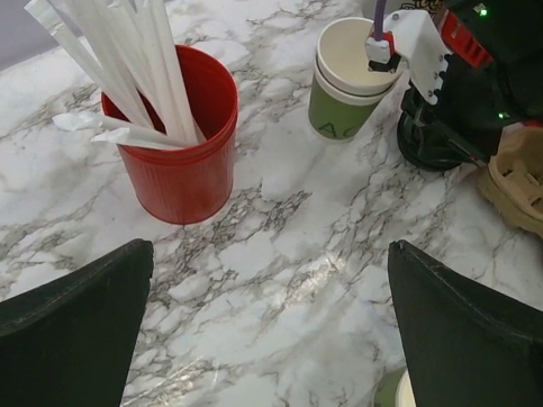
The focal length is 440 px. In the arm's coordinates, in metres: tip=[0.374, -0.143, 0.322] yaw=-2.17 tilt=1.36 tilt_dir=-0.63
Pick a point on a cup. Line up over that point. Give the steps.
Cup: at (183, 184)
Going straight down, the gripper lands at: (240, 361)
Error right in the picture ≈ -0.058 m
Error up in the picture ≈ 0.132 m
Picture right, in the arm's axes = (cos(yaw), sin(yaw)) = (cos(-2.17), sin(-2.17)) = (-0.564, -0.826)
Picture up, in the arm's axes = (-sin(yaw), cos(yaw)) = (0.826, -0.564)
Move = error right * picture right + error up * picture up = -0.058 * (-0.564, -0.826) + 0.132 * (0.826, -0.564) = (0.142, -0.027) m
Target = tip + move = (0.374, -0.143) + (0.142, -0.027) = (0.516, -0.170) m
Distance to move = sqrt(0.142^2 + (-0.027)^2) = 0.145 m
Lined up before the move (within 0.02 m)? 0.145 >= 0.02, so no
